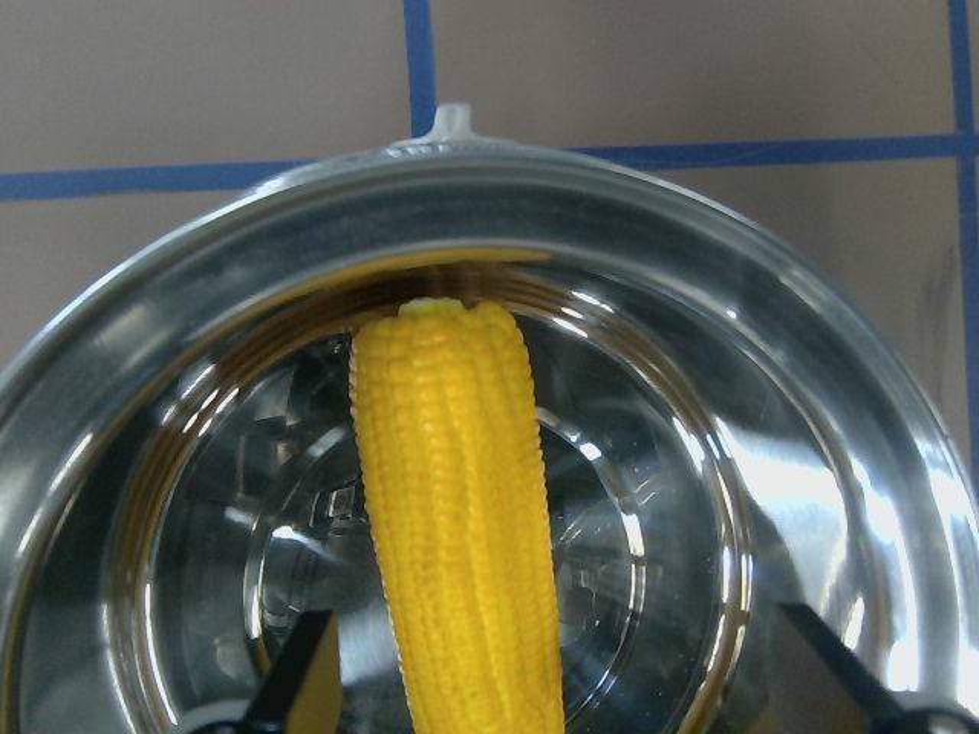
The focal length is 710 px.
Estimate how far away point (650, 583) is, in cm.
24.9
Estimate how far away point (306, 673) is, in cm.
12.1
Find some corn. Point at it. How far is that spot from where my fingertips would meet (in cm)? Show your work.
Where the fingertips would meet: at (548, 623), depth ≈ 16.0 cm
Corn: at (447, 428), depth ≈ 18.0 cm
Ahead = object depth - fingertip depth = 18.0 - 16.0 = 2.0 cm
Right of the fingertips ≈ -2.4 cm
Down from the fingertips ≈ -4.2 cm
Distance = √(ahead² + right² + down²) = √(2.0² + (-2.4)² + (-4.2)²) = 5.2 cm
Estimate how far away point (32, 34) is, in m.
0.247
